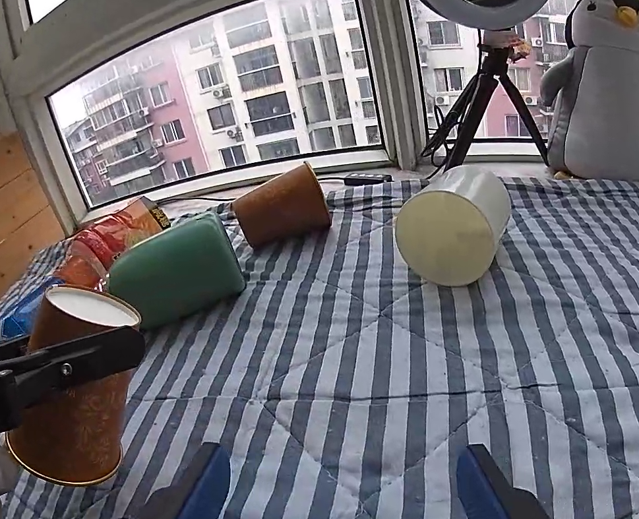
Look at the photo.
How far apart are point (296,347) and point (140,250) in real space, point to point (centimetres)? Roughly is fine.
16 cm or so.
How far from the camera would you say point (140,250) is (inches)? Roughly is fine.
Depth: 12 in.
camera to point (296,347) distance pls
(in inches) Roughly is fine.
Roughly 10 in from the viewpoint.
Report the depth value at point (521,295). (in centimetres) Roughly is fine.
That's 26 cm.
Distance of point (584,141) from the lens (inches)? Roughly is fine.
Roughly 17 in.
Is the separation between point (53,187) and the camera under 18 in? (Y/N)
N.
